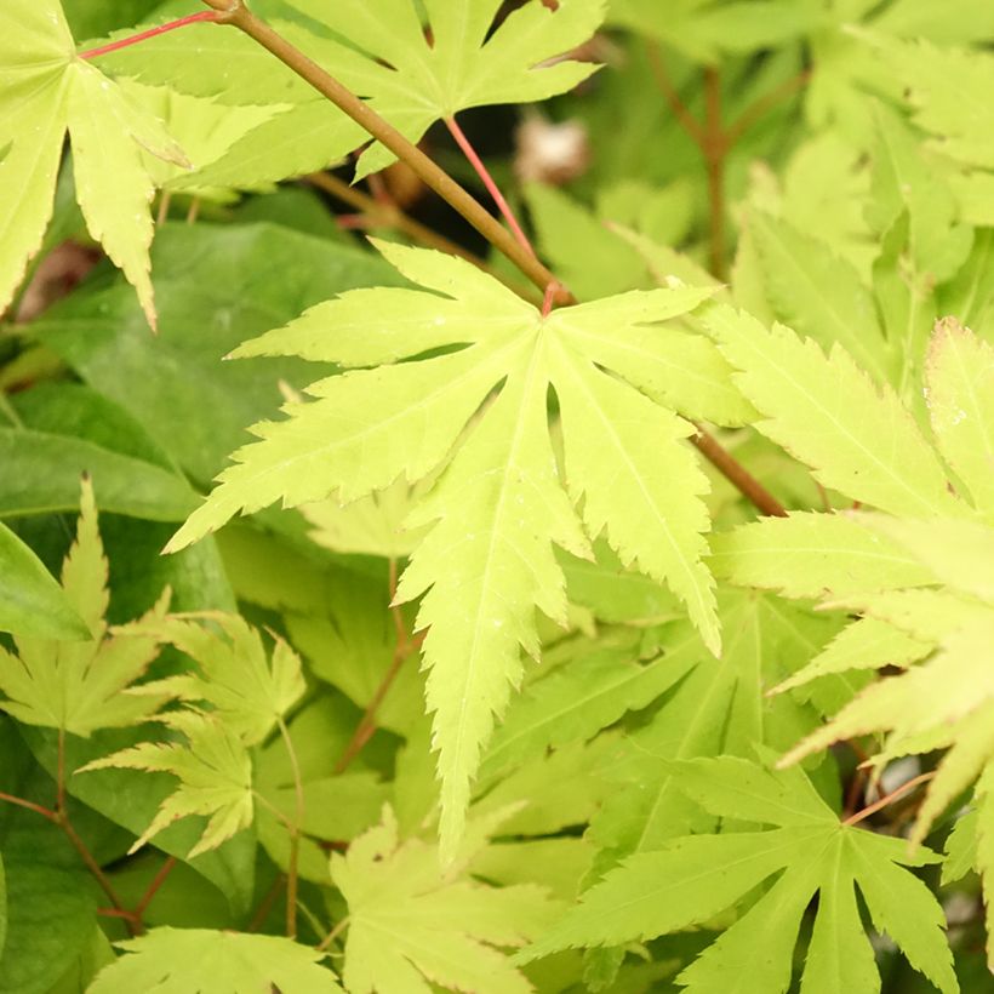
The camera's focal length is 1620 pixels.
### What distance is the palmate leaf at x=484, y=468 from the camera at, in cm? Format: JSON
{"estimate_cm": 18.9}

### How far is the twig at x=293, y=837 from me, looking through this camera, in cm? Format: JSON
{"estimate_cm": 21.6}

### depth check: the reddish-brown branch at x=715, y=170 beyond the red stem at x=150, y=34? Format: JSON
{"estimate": true}

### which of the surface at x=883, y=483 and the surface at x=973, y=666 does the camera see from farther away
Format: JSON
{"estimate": "surface at x=883, y=483"}

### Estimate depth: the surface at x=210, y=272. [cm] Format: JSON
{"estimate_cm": 25.7}

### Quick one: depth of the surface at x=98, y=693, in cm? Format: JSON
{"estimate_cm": 20.7}

